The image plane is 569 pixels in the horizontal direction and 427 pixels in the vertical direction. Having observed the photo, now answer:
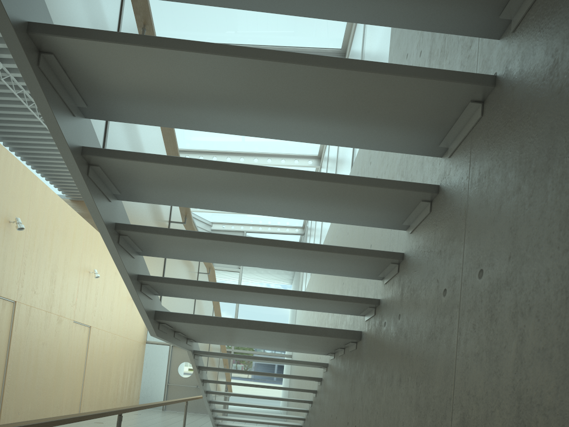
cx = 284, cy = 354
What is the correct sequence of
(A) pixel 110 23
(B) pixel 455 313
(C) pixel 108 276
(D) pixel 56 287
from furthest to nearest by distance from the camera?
(C) pixel 108 276
(D) pixel 56 287
(A) pixel 110 23
(B) pixel 455 313

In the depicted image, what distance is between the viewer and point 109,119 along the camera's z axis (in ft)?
6.46

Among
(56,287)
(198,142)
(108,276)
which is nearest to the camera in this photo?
(56,287)

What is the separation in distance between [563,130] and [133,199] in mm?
1952

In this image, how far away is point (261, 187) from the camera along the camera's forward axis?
6.94 feet

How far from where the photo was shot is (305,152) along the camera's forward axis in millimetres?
10269

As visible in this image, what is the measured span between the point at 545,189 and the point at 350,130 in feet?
3.05

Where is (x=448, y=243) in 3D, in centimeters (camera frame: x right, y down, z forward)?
(64, -43, 183)

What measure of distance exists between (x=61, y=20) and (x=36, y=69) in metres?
0.34

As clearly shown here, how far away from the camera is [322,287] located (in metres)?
7.00

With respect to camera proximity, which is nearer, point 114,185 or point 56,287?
point 114,185

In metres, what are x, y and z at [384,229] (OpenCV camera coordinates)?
(0.64, -0.80, 3.02)

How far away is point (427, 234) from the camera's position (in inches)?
83.2

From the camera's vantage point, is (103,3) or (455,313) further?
(103,3)

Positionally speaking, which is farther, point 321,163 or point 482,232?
point 321,163

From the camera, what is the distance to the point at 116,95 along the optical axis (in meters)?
1.79

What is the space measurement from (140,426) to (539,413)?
9.61 meters

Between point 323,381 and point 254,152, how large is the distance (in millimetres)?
6795

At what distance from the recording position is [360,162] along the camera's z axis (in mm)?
4338

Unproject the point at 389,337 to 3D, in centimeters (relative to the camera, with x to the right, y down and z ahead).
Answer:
(58, -10, 262)

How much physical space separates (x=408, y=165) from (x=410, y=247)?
54 centimetres

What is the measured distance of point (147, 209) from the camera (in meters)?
3.06

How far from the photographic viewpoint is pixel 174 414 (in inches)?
549
